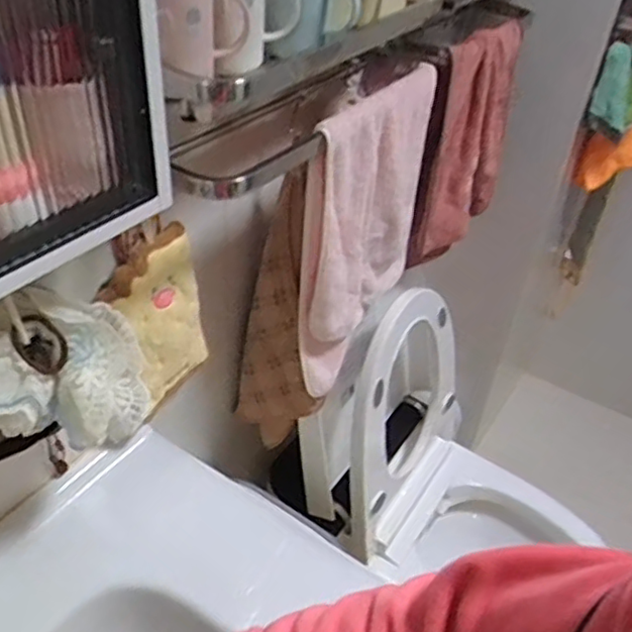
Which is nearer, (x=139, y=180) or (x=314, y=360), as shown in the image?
(x=139, y=180)

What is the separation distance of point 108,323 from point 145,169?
0.591ft

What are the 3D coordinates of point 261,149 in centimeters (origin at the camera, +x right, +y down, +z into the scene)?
(-6.9, -21.1, 83.6)

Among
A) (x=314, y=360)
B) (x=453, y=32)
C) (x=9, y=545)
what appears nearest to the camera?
(x=9, y=545)

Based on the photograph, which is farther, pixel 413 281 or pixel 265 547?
pixel 413 281

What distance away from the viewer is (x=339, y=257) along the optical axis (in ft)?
2.718

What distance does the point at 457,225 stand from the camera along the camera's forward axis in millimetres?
1187

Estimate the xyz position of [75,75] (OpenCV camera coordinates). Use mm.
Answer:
(-168, -168, 460)

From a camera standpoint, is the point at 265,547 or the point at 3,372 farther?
the point at 265,547

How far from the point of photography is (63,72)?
0.453 meters

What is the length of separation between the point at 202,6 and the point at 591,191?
4.362 ft

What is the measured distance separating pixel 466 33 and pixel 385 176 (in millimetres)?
418

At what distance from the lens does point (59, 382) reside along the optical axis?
23.94 inches

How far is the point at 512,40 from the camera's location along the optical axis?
3.402 feet

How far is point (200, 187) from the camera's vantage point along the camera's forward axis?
24.48 inches

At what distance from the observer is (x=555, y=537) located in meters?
1.350

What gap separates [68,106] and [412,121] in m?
0.511

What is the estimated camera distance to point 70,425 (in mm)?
617

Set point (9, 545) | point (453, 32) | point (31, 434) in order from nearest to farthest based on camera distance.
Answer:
point (31, 434) < point (9, 545) < point (453, 32)

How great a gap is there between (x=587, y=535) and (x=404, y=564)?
401mm

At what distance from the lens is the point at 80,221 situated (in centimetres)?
51.0

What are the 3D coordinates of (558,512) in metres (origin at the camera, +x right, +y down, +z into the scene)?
(0.497, 0.402, 1.344)

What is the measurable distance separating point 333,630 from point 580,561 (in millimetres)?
157
